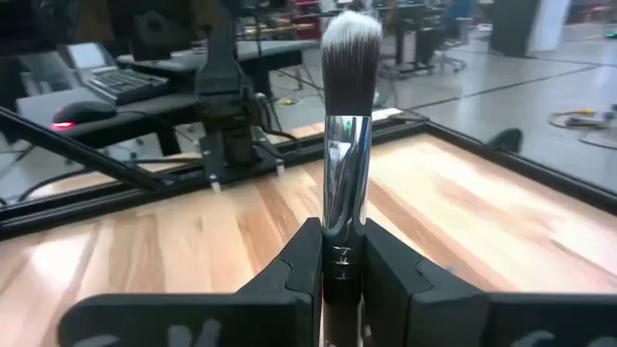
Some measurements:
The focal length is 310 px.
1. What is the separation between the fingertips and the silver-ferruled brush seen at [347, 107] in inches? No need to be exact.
2
